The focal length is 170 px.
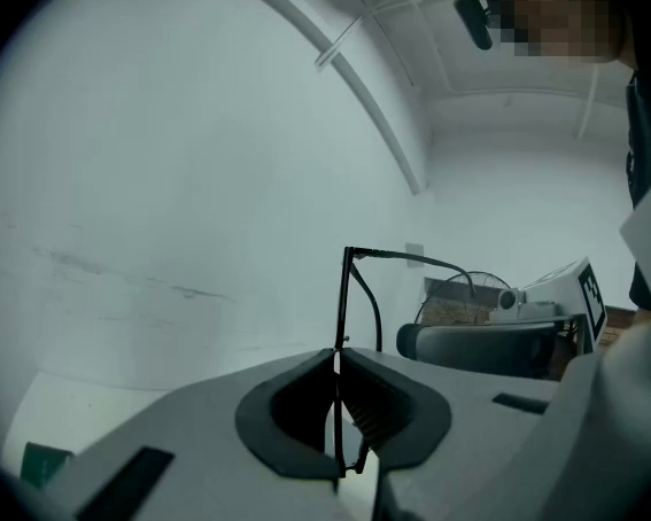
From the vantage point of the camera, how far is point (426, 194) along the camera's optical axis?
4.665 ft

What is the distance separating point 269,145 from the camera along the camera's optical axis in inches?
18.03

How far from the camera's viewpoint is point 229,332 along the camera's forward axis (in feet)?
1.441

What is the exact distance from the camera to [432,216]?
1396 millimetres

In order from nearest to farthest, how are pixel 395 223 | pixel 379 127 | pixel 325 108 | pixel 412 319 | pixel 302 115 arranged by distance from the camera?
pixel 302 115
pixel 325 108
pixel 379 127
pixel 395 223
pixel 412 319

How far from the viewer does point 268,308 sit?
527 mm

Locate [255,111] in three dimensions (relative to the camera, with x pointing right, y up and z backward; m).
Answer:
(-0.209, 0.438, -0.402)

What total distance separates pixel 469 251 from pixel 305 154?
1397 mm

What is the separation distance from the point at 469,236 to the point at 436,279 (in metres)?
0.455

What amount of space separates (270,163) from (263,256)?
281mm

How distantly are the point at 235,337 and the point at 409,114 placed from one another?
183.5 centimetres

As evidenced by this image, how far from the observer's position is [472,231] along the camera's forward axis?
1.173m

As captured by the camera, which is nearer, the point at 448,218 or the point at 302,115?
the point at 302,115

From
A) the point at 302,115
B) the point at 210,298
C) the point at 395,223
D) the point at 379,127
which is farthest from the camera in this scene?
the point at 395,223

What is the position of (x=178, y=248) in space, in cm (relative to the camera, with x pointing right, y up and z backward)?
(-34.2, 2.9, -33.7)

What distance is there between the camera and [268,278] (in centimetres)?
52.0

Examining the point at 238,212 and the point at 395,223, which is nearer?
the point at 238,212

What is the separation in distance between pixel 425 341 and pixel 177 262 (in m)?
0.479

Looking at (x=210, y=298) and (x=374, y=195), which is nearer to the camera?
(x=210, y=298)

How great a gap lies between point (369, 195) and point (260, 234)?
0.628 meters

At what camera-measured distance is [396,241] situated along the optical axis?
3.919 feet

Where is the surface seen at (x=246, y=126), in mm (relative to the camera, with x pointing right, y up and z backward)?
(-225, 376, -396)

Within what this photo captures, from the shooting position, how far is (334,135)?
0.643 meters
